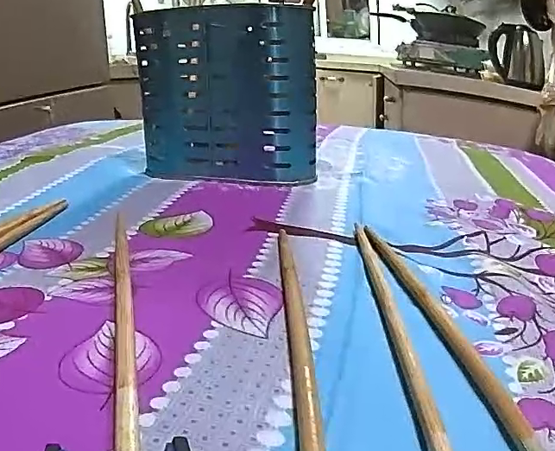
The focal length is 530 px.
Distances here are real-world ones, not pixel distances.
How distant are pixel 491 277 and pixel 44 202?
303 mm

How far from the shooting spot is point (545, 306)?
0.749 feet

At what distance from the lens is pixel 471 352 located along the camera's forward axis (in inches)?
7.10

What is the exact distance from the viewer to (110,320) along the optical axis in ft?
0.651

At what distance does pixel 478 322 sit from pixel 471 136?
4.829ft

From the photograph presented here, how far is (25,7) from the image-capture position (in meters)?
0.943

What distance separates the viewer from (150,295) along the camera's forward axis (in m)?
0.221

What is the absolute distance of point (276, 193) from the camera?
38.7cm

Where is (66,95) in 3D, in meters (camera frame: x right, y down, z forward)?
(-0.453, -0.304, 1.106)

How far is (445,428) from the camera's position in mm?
147

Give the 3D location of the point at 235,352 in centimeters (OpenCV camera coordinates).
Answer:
(-1.4, 4.4, 18.2)

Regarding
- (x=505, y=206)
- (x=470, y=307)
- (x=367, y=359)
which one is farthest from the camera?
(x=505, y=206)

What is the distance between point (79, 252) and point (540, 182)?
1.523 feet

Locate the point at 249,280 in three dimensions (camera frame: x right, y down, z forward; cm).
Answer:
(-1.3, 2.5, 24.0)

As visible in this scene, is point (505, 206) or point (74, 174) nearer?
point (505, 206)

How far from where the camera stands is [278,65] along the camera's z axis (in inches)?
15.37

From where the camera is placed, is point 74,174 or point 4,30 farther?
point 4,30

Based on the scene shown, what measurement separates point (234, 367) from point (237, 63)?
0.277m

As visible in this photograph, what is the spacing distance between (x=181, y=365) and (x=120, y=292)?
5.8cm

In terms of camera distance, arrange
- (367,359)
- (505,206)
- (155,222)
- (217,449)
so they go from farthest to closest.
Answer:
(505,206) > (155,222) > (367,359) > (217,449)

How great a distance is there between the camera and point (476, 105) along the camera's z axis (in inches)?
59.71

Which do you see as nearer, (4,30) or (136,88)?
(4,30)

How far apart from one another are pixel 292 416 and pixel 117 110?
5.658 feet
